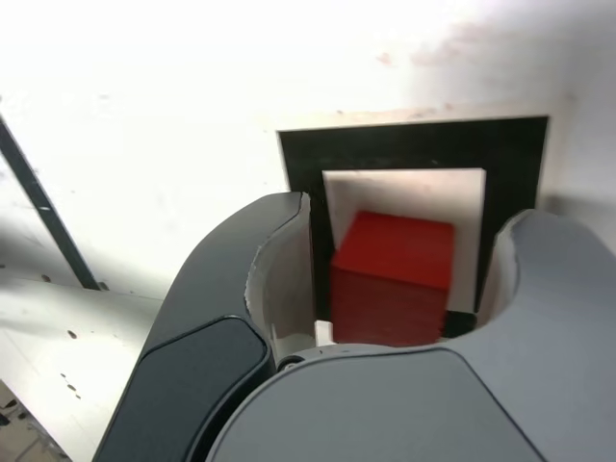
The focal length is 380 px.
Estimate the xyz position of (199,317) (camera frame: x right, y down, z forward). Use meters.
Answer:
(-0.021, 0.017, 0.075)

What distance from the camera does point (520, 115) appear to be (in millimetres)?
123

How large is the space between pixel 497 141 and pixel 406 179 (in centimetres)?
3.4

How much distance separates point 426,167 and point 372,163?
0.021 meters

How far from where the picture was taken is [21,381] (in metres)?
0.460

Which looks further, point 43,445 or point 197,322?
point 43,445

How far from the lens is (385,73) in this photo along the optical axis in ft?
0.428

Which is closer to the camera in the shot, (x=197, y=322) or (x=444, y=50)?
(x=197, y=322)

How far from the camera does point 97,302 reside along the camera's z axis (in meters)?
0.288

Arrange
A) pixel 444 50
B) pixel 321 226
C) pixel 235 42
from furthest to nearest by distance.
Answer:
pixel 321 226
pixel 235 42
pixel 444 50

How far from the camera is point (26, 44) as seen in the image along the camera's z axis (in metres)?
0.178

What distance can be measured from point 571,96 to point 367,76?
0.211 ft

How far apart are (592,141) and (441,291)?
0.223 feet

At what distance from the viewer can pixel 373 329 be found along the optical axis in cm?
14.3

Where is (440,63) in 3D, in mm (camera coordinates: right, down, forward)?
(45, -55, 123)

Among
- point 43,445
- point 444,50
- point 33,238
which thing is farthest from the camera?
point 43,445

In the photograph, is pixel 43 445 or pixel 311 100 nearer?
pixel 311 100

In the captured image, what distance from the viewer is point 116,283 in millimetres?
263

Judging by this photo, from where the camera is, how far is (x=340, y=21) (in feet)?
0.415

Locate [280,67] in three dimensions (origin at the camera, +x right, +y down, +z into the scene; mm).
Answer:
(-9, -62, 142)

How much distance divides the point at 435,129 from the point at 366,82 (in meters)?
0.030

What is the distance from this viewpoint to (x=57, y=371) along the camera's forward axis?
39.7 cm

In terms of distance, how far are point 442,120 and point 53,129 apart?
199 mm
